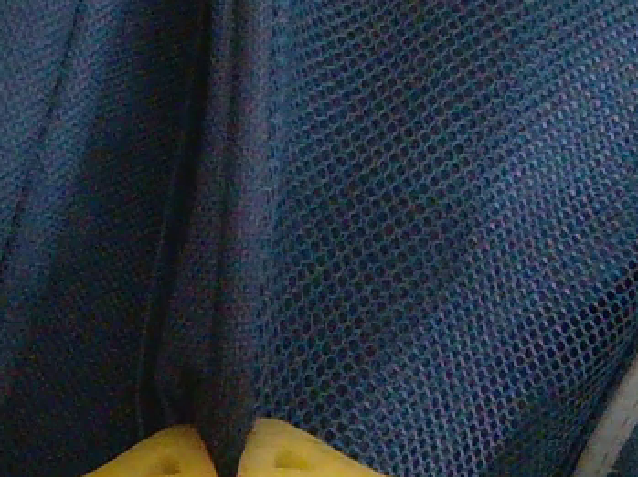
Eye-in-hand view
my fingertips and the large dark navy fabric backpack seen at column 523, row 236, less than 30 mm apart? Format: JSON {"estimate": false}
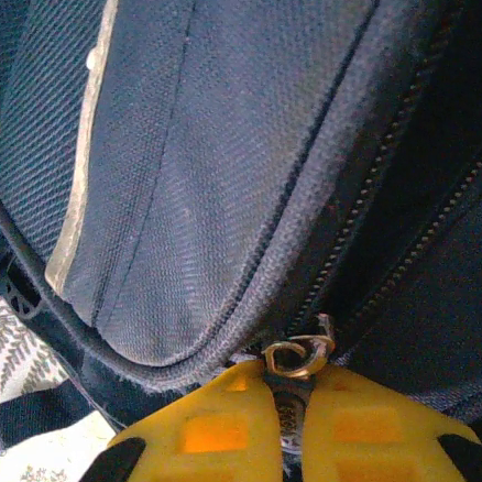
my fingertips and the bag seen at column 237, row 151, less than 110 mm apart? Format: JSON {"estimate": true}
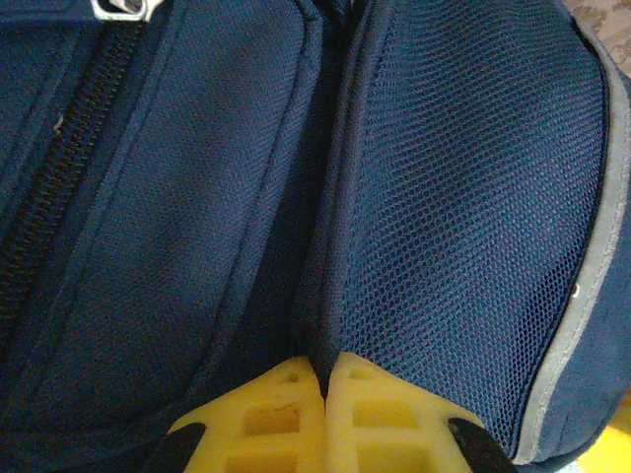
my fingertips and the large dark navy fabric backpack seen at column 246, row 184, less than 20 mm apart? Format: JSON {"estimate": false}
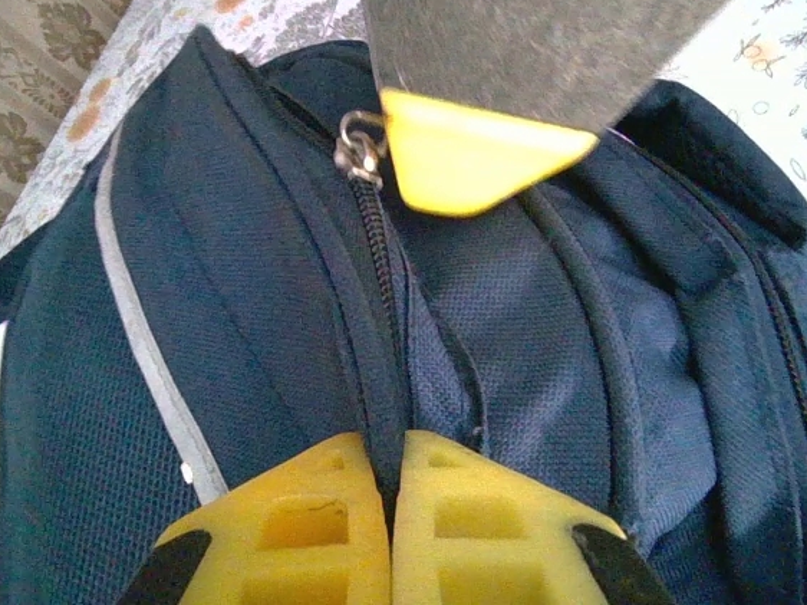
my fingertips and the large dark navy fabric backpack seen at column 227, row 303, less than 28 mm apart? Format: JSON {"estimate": false}
